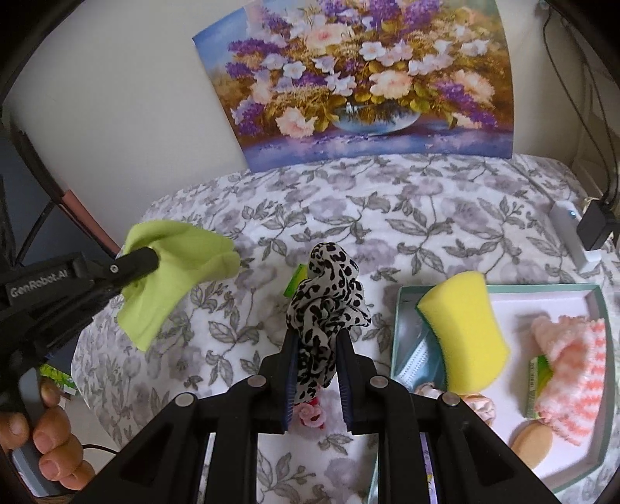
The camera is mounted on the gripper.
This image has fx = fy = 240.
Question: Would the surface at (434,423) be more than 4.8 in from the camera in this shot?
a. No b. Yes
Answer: a

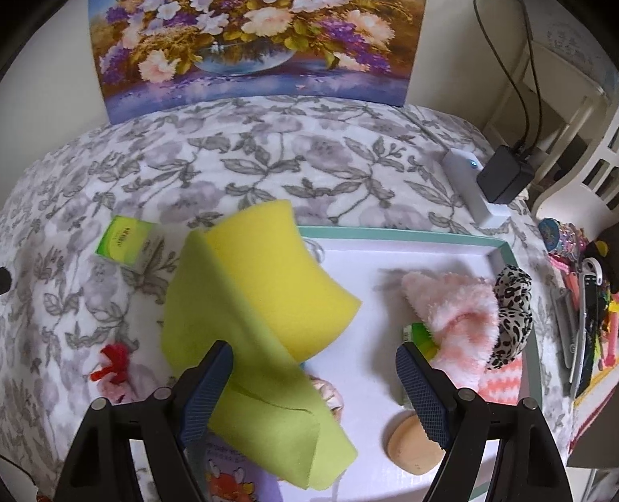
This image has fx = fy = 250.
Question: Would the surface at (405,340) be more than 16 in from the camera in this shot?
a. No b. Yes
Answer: a

